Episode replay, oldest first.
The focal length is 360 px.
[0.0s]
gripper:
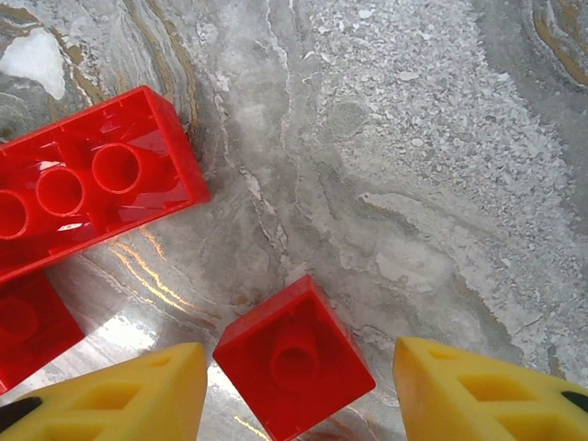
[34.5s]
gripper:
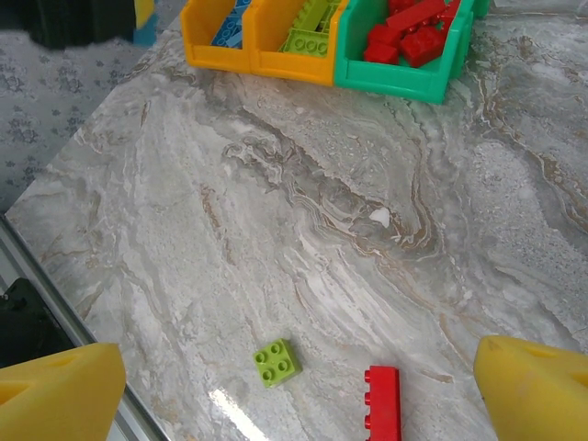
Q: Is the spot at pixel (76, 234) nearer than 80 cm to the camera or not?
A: Yes
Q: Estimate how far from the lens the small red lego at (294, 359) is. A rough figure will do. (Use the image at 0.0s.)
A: 9 cm from the camera.
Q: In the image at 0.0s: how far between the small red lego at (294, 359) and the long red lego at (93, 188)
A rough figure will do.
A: Around 7 cm.
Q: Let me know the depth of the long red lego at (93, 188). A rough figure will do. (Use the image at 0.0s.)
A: About 9 cm from the camera.
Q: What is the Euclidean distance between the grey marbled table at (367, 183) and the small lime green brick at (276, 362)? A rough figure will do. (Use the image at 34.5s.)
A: Approximately 20 cm.
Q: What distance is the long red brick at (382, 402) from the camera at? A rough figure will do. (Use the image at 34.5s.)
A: 26 cm, roughly.
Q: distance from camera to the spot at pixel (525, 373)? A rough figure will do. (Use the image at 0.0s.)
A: 7 cm from the camera.
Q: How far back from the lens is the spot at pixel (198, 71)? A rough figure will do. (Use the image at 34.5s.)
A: It's about 55 cm away.
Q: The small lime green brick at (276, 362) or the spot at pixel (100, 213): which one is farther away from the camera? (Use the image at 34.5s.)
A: The spot at pixel (100, 213), I'd say.
